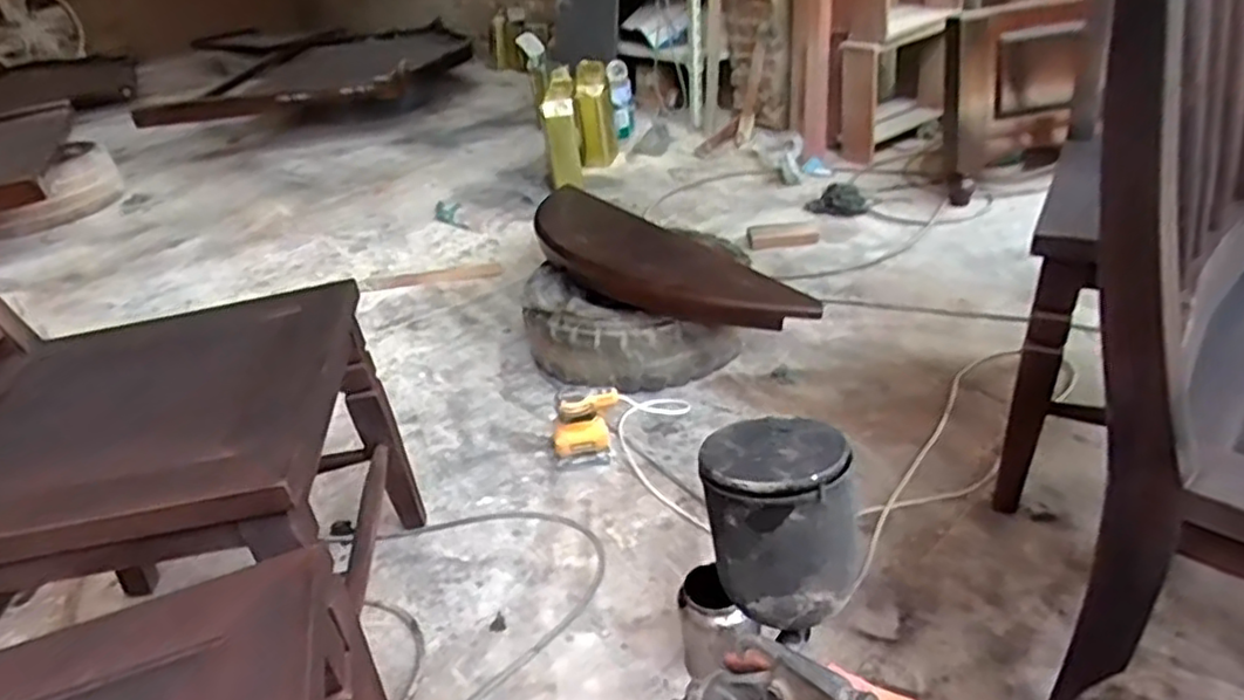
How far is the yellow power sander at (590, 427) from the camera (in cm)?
146.3
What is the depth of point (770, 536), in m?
0.366
